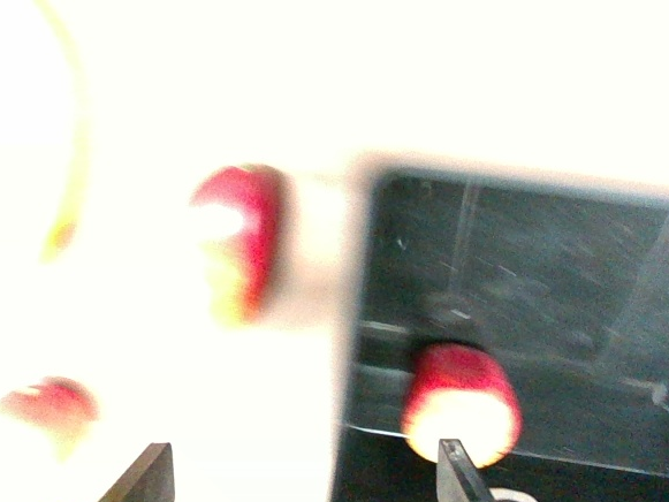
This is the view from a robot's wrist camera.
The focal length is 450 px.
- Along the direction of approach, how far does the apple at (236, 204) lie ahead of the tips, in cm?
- 8.4 centimetres along the approach axis.
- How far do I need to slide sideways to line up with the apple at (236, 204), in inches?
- Something like 1.7 inches to the left.
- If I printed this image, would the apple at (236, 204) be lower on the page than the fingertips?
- No.
